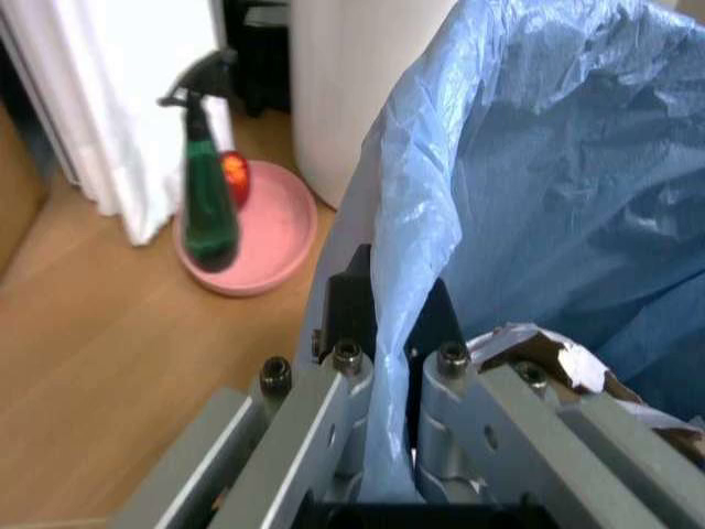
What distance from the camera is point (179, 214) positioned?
54.4 cm

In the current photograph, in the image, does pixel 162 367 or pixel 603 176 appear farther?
pixel 162 367

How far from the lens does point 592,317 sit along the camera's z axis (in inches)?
8.91

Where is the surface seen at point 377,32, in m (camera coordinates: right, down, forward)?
(0.033, -0.213, 0.430)

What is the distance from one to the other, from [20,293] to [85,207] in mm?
129

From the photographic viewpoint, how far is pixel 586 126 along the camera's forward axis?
17.0 cm

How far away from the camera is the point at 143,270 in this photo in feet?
1.68

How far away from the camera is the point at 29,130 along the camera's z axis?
1.778 ft

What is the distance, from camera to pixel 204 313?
1.614 ft

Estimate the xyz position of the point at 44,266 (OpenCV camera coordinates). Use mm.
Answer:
(-431, 0, 496)

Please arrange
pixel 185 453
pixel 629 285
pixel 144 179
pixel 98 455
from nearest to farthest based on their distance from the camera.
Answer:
pixel 185 453
pixel 629 285
pixel 98 455
pixel 144 179

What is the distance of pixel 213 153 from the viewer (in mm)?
439

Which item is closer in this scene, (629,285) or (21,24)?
(629,285)

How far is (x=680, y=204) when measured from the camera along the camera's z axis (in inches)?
7.16

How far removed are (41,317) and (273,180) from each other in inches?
13.74

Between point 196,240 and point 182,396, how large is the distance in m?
0.15

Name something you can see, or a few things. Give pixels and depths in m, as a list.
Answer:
- blue bag [529,166]: 0.185 m
- pink dish [259,237]: 0.555 m

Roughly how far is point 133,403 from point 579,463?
0.48m
